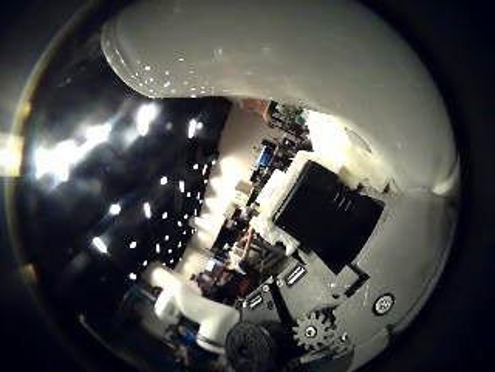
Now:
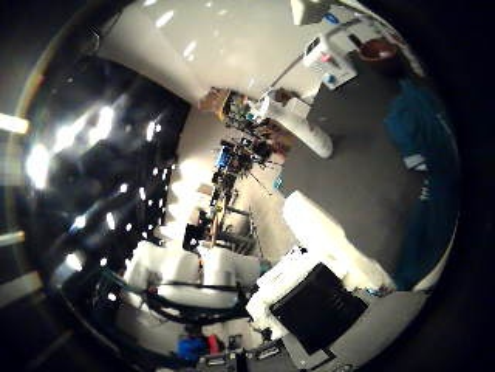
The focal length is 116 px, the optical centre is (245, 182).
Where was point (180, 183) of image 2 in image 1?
[219, 179]
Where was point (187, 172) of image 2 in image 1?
[227, 169]
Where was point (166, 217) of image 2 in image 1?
[202, 209]
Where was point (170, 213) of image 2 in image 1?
[207, 205]
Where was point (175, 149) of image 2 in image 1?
[216, 146]
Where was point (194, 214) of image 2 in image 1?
[230, 210]
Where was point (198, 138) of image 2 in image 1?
[239, 136]
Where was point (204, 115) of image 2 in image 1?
[248, 115]
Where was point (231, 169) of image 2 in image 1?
[271, 170]
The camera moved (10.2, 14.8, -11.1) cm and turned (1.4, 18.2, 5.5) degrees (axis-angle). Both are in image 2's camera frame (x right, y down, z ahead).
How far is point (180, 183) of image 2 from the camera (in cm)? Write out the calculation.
Match in image 1: (219, 179)
Lens distortion: too large to triangulate
Estimated depth ≈ 570.9 cm
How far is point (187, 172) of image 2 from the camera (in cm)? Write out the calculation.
Match in image 1: (227, 169)
Lens distortion: small
Without the rotation = (227, 169) rotated by (-1.4, -18.2, -5.5) degrees = (185, 174)
Disparity in x = 185 - 187 = -2 px, too small to triangulate
Estimated depth ≈ 563.1 cm
